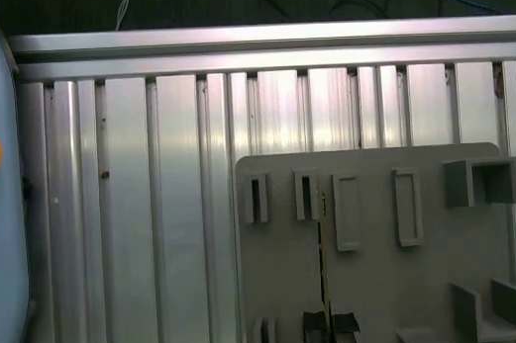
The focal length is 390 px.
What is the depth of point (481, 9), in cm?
118.6
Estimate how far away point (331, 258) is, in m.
0.300
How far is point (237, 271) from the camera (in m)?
0.306
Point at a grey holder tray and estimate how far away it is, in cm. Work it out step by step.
Location: (416, 219)
Endpoints: (241, 274), (509, 261)
Apparent size = √((509 − 241)² + (274 − 261)²) = 268 px
Physical size ≈ 21.0 cm
Depth = focal length × physical size / apparent size = 390 × 21.0 / 268 = 30.6 cm
